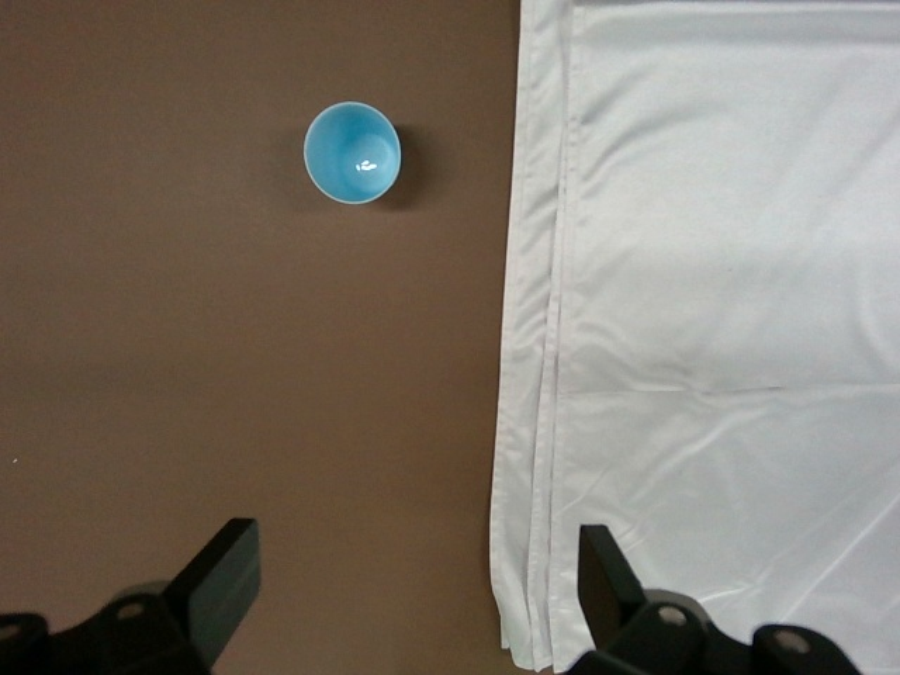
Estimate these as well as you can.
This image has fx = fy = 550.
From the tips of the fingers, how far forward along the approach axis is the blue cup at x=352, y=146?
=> 35.5 cm.
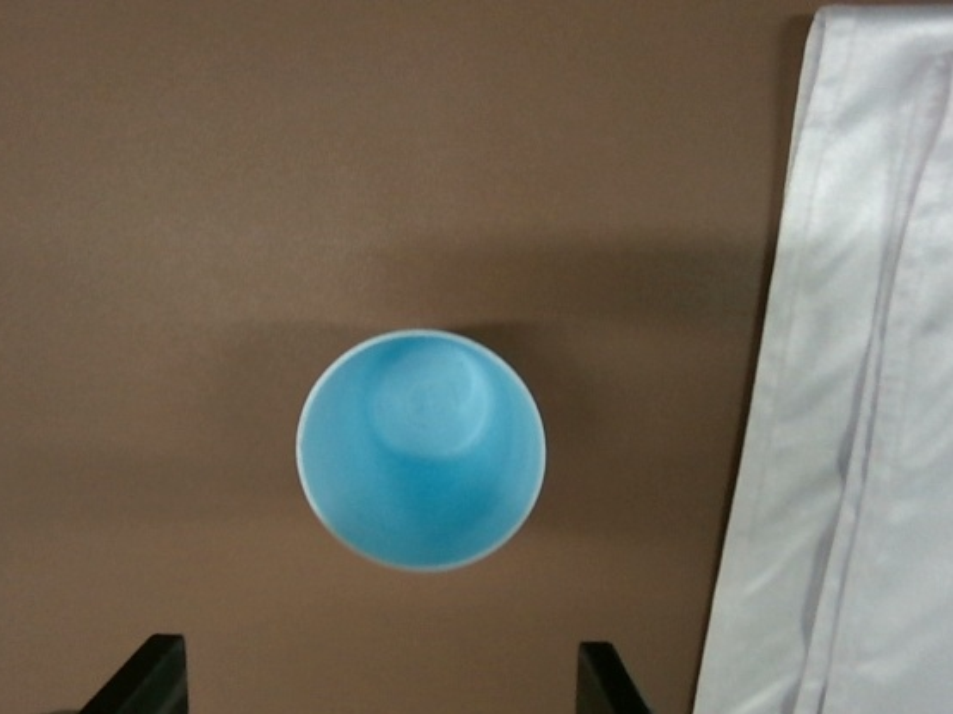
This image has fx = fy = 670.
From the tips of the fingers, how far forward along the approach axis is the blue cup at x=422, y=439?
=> 13.0 cm.
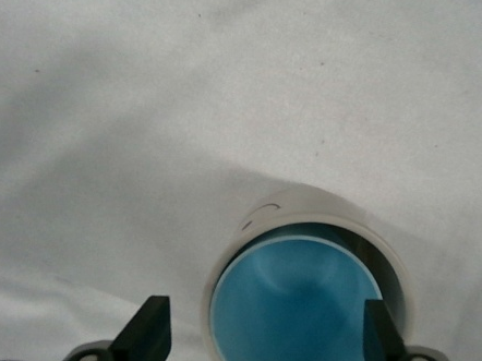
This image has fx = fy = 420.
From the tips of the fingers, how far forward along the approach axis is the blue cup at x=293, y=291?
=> 8.4 cm.
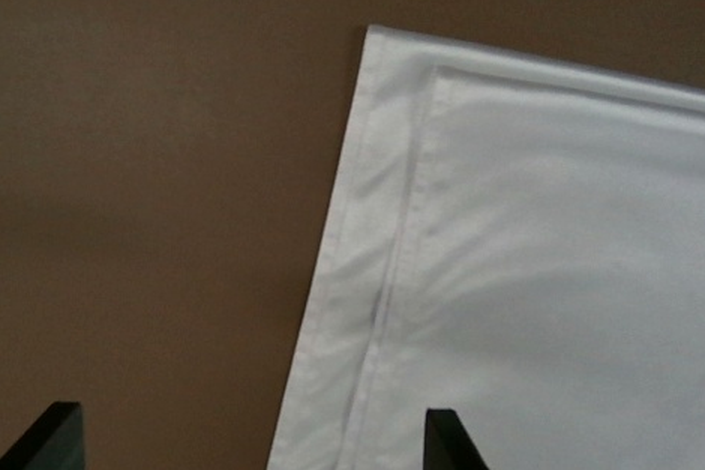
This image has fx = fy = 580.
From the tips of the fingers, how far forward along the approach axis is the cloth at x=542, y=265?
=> 19.4 cm.
